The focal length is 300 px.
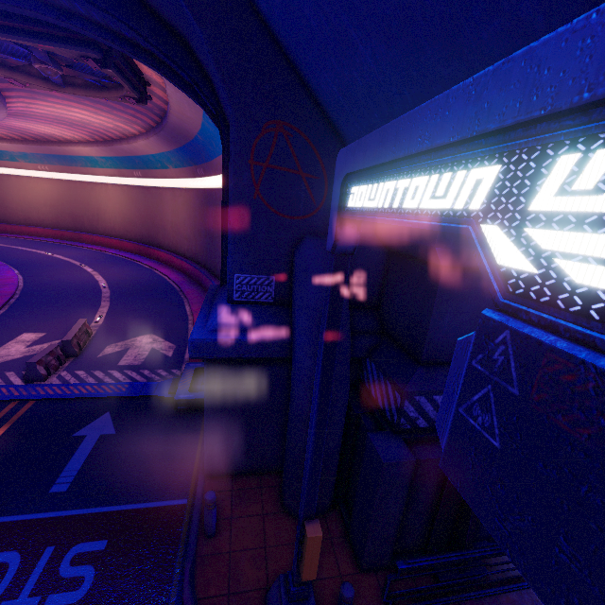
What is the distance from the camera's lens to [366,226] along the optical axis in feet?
22.6

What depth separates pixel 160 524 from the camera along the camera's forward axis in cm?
664

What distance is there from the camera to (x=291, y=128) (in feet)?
19.7

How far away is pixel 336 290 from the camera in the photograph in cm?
332

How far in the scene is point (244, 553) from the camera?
6.05m

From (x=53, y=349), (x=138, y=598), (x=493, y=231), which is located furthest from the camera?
(x=53, y=349)

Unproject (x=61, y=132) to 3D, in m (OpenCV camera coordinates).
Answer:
(-23.95, -16.89, 30.11)

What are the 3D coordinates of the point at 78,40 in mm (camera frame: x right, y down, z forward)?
(-6859, -8049, 9281)

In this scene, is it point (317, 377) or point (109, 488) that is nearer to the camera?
point (317, 377)

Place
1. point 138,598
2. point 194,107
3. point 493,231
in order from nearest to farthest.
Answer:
point 493,231 < point 138,598 < point 194,107

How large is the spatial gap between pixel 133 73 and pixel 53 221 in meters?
38.2

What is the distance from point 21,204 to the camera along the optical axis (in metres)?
40.2

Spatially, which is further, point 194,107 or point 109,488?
point 194,107

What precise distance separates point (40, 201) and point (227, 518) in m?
50.1

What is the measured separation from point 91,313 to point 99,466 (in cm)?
1251

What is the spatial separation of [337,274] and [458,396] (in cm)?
213

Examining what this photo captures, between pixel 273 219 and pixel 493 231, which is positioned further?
pixel 273 219

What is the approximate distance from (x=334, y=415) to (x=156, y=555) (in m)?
4.51

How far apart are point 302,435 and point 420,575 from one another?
299 cm

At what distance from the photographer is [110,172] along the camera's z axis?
34750 millimetres

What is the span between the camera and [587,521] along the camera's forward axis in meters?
0.79

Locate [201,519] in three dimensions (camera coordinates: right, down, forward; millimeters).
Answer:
(-2205, 4751, 6625)

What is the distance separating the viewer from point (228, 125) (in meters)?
7.99
